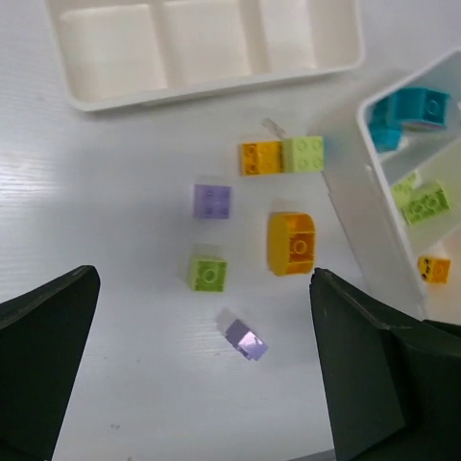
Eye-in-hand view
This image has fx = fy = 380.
(1) Going sideways from the left border of the picture to the yellow lego near (291, 254), would the path cross the pale purple lego near (211, 199)'s horizontal position?
Solution: yes
(2) After a horizontal flip of the image, would the yellow lego near (291, 254) sit on the left side of the pale purple lego near (211, 199)?
Solution: yes
